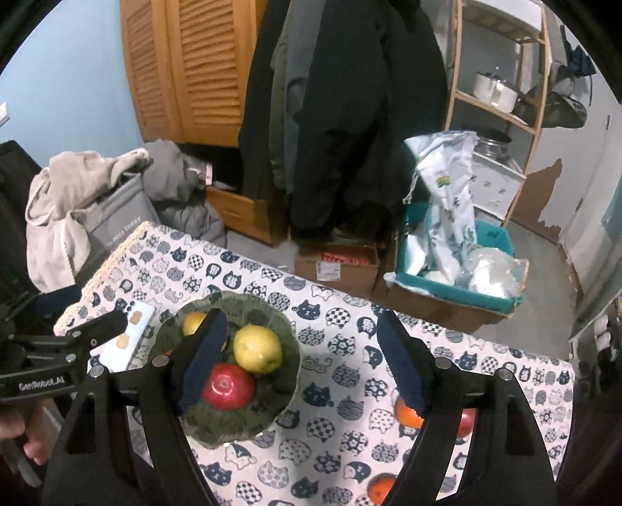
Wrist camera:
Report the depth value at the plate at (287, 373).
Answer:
Somewhere near 31.5 cm.
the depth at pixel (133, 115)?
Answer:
The camera is 82.1 cm from pixel (133, 115).
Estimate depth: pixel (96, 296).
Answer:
Roughly 39.9 cm from the viewpoint.
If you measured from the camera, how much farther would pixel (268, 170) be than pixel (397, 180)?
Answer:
Approximately 10.3 cm.
